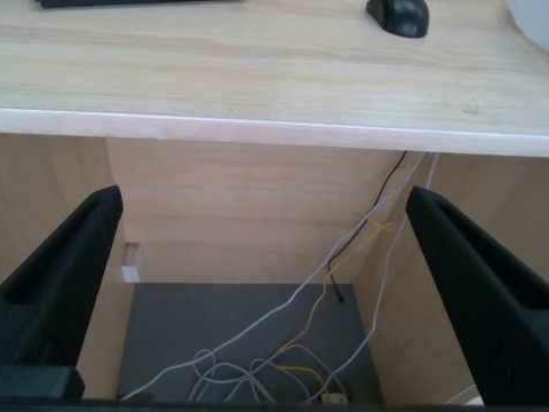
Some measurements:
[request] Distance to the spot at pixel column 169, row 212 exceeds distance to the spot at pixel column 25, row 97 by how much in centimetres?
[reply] Roughly 73.0 cm
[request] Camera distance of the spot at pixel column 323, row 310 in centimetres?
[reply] Roughly 121.4 cm
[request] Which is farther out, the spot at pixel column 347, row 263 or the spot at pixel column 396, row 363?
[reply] The spot at pixel column 347, row 263
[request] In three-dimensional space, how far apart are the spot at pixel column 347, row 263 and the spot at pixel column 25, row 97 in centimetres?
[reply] Roughly 106.9 cm
